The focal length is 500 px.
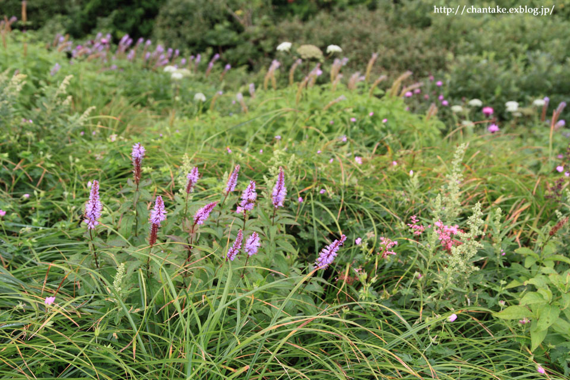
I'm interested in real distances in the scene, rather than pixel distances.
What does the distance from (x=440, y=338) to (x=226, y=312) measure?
1027mm

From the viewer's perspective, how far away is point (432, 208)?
10.9ft

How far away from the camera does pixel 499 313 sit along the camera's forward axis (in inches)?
94.0

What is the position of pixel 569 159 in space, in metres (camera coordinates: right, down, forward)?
(2.02, -0.22, 3.53)

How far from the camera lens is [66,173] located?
3.84 metres

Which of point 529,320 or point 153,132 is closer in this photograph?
point 529,320

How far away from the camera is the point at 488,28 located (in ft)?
26.9

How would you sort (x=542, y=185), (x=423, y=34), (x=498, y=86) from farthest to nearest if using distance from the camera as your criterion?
(x=423, y=34)
(x=498, y=86)
(x=542, y=185)

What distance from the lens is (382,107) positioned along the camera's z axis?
4.78 meters

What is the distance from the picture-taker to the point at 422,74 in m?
7.79

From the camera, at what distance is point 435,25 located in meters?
8.44

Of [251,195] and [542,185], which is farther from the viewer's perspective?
[542,185]

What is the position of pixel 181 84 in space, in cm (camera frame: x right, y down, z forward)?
(-141, -144, 675)

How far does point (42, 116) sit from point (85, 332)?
244 cm

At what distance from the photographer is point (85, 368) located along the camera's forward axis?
7.37ft

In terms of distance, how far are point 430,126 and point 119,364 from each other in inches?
149

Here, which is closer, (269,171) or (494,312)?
(494,312)

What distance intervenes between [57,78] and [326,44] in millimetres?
4564

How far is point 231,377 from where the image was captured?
1.99 meters

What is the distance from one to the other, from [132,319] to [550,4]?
9.30 m

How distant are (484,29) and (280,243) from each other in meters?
7.38

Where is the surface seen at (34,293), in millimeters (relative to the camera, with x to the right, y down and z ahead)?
(-1272, 522, 2514)

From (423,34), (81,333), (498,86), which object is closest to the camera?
(81,333)
